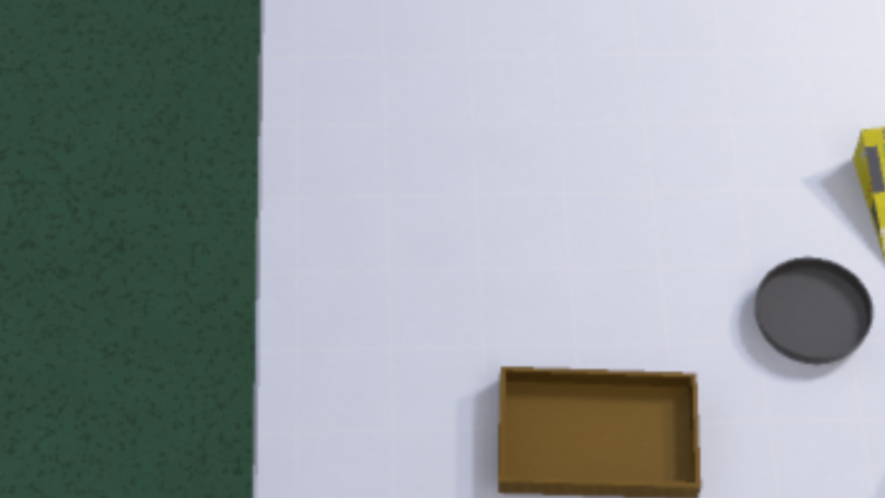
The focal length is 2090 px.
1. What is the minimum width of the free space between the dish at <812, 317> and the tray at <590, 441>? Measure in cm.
4.5
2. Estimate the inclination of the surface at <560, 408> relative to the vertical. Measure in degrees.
90
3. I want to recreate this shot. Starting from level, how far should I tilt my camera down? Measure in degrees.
56
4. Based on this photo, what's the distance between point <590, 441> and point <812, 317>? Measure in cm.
13.6
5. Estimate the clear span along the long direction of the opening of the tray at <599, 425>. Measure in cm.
9.1
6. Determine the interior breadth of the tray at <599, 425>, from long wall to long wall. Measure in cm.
5.8
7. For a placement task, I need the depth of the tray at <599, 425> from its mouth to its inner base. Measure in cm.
1.0
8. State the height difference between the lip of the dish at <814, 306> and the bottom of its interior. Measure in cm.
0.7
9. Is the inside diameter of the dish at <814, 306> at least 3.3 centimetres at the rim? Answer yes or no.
yes
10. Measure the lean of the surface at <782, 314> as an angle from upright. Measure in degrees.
90
